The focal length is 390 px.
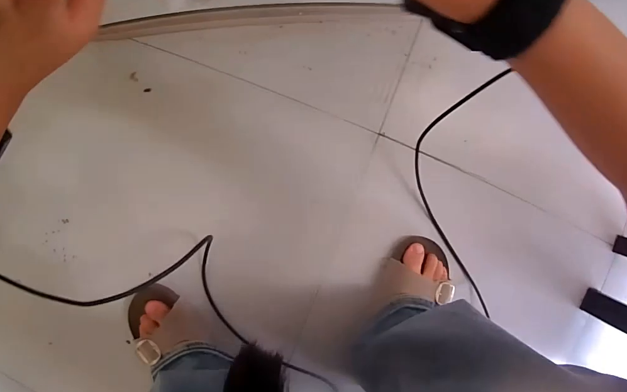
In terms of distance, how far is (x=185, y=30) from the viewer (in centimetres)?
44.2

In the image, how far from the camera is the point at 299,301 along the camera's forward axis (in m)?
0.518

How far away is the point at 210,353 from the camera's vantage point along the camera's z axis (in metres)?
0.434

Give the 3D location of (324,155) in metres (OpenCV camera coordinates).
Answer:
(0.015, -0.053, 0.508)

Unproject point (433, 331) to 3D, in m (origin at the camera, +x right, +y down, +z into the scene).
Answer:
(0.112, 0.130, 0.341)

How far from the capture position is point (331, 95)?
1.626 feet

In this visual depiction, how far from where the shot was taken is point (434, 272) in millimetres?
506

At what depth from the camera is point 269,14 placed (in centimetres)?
45.6

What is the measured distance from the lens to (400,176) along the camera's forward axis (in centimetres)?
51.8

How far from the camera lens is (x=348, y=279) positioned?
52.0cm

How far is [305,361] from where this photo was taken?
52.9cm
